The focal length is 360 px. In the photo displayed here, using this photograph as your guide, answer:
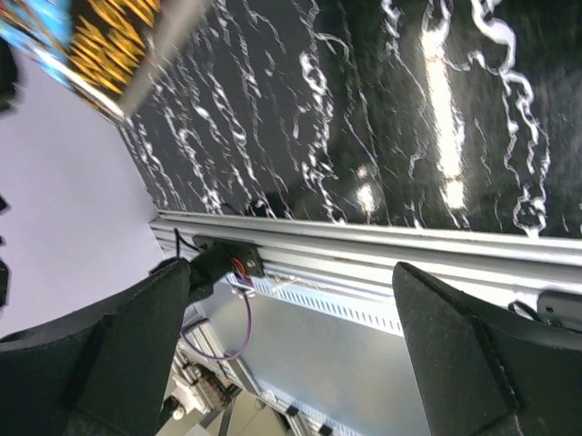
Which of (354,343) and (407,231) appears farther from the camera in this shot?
(354,343)

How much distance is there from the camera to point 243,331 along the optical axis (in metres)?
0.851

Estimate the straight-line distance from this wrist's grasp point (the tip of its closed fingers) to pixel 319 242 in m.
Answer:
0.355

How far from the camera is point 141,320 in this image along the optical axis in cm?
10.2

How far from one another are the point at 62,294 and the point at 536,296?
854mm

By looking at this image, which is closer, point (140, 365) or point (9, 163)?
point (140, 365)

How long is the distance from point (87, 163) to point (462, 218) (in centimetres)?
76.6

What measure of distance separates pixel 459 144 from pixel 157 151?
21.60 inches

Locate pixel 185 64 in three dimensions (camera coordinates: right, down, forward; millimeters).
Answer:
(-153, -220, 493)

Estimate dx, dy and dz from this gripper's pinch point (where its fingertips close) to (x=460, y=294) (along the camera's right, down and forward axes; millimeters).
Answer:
(50, 2, -45)

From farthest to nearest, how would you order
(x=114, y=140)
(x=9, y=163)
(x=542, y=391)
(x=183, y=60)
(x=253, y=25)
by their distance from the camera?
(x=114, y=140) > (x=9, y=163) > (x=183, y=60) > (x=253, y=25) > (x=542, y=391)

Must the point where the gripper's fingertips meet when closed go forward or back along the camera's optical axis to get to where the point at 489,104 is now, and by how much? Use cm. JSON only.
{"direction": "forward", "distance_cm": 13.0}

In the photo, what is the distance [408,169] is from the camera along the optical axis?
1.165ft

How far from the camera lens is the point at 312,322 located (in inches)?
24.49

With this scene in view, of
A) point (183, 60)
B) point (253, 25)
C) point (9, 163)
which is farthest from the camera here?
point (9, 163)

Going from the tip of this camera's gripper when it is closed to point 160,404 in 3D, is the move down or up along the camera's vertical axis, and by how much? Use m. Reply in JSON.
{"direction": "down", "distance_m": 0.041}

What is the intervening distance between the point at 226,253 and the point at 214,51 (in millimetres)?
357

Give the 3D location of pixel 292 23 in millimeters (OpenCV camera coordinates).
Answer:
(-2, -200, 356)

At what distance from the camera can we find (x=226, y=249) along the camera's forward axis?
669mm

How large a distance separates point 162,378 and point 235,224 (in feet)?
1.679

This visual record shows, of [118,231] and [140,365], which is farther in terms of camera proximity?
[118,231]

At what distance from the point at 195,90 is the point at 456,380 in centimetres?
51.1

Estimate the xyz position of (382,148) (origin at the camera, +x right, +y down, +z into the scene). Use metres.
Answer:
(0.089, -0.075, 0.362)

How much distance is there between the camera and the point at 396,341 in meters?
0.499

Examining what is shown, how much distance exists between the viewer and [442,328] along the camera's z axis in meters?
0.100

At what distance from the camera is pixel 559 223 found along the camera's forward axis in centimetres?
29.1

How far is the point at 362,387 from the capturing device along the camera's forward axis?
624mm
